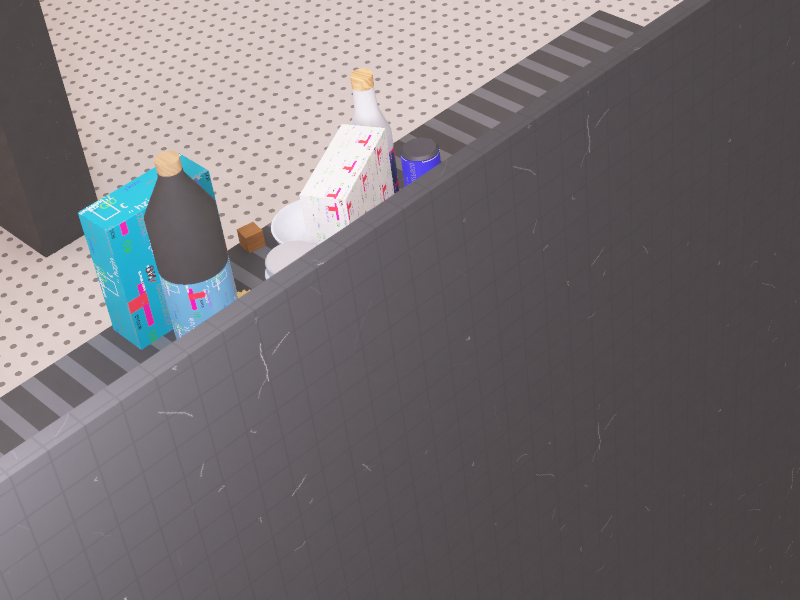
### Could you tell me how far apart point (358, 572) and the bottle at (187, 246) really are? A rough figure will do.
About 0.6 m.

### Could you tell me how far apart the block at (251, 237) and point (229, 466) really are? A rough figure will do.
About 1.0 m.

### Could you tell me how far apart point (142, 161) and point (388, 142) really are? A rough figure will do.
About 1.9 m.

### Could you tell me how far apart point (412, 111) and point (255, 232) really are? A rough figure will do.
About 1.8 m.

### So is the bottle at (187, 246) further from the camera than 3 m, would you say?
Nope.

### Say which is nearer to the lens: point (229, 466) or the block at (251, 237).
Point (229, 466).

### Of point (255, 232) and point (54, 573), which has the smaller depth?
Point (54, 573).

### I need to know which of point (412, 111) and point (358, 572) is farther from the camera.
Point (412, 111).

